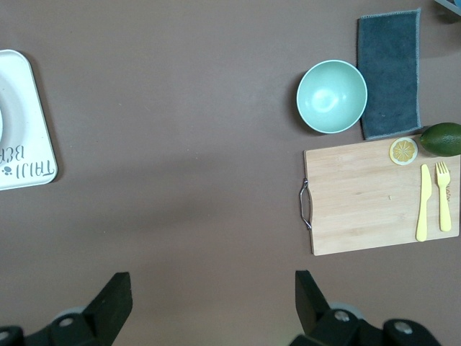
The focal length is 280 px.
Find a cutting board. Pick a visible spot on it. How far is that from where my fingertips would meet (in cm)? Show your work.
Where the fingertips would meet: at (213, 275), depth ≈ 16.4 cm
Cutting board: at (365, 194), depth ≈ 59.7 cm
Forward = object depth − fingertip depth = 59.7 − 16.4 = 43.3 cm
Right of the fingertips ≈ 29.7 cm
Down from the fingertips ≈ -1.5 cm
Straight-line distance = √(forward² + right² + down²) = √(43.3² + 29.7² + (-1.5)²) = 52.5 cm
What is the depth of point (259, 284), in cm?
64.0
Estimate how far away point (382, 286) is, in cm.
64.6
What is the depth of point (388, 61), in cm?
55.5
